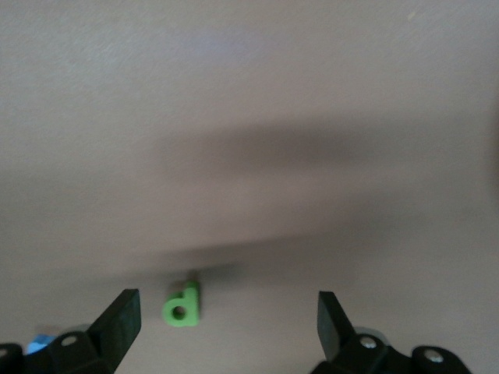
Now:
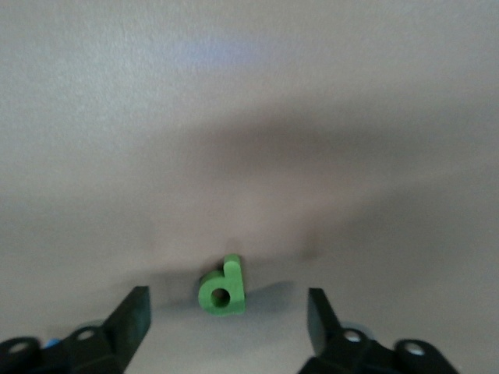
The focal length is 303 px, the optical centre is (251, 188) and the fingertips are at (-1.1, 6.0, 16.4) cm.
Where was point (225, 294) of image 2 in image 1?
[183, 311]
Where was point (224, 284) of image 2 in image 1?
[183, 303]
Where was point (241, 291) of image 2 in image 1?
[195, 308]
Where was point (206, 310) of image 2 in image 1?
[166, 320]
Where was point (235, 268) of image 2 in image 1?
[193, 292]
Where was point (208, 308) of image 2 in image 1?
[168, 319]
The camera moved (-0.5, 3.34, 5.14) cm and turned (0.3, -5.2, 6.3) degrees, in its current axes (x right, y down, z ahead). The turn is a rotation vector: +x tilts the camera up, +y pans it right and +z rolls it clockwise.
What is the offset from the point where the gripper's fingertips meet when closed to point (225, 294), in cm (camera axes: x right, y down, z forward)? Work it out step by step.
Same point in image 1: (183, 311)
Lens distortion: small
With the camera's turn undone = (183, 311) rotated by (-0.3, 5.2, -6.3) degrees = (225, 316)
Disparity in y = 316 - 294 = 22 px
Pixels from centre = 316 - 188 = 128 px
Depth = (focal length * move down - pixels from centre * move ahead) / disparity = (303 * 3.34 - 128 * 5.14) / 22 = (1012.02 - 657.92) / 22 = 354.1 / 22 = 16.1 cm
Right of the camera = (x - centre x) * depth / focal length = (225 - 251) * 16.1 / 303 = -1.4 cm
Down from the camera = (y - centre y) * depth / focal length = (294 - 188) * 16.1 / 303 = 5.6 cm
From the fingertips = (right, down, depth) - fingertips = (-1.4, 5.6, 16.1) - (-1.1, 6.0, 16.4) = (-0.3, -0.4, -0.3) cm
Would closing now pinch that exact spot? yes
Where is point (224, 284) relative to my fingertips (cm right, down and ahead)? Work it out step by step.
Same point in image 1: (183, 303)
Lens distortion: small
With the camera's turn undone = (183, 303) rotated by (-0.3, 5.2, -6.3) degrees = (224, 308)
Disparity in y = 308 - 284 = 24 px
Pixels from centre = 308 - 188 = 120 px
Depth = (focal length * move down - pixels from centre * move ahead) / disparity = (303 * 3.34 - 120 * 5.14) / 24 = (1012.02 - 616.8) / 24 = 395.22 / 24 = 16.5 cm
Right of the camera = (x - centre x) * depth / focal length = (224 - 251) * 16.5 / 303 = -1.5 cm
Down from the camera = (y - centre y) * depth / focal length = (284 - 188) * 16.5 / 303 = 5.2 cm
From the fingertips = (right, down, depth) - fingertips = (-1.5, 5.2, 16.5) - (-1.1, 6.0, 16.4) = (-0.4, -0.8, 0.1) cm
Would closing now pinch that exact spot? yes
